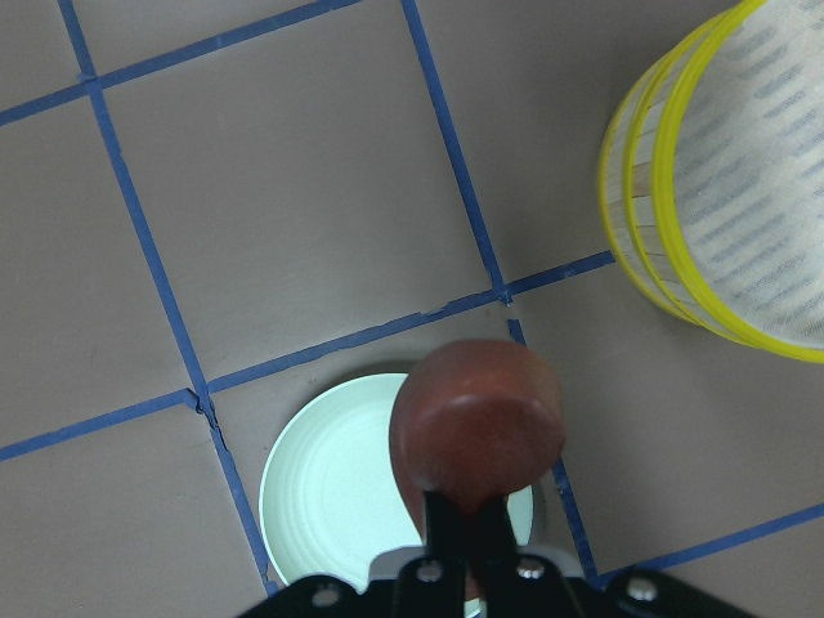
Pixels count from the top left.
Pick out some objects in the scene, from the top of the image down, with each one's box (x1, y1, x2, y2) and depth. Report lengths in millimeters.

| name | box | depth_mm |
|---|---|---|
| yellow rimmed mesh basket | [599, 0, 824, 362] | 354 |
| white plate | [259, 373, 533, 592] | 459 |

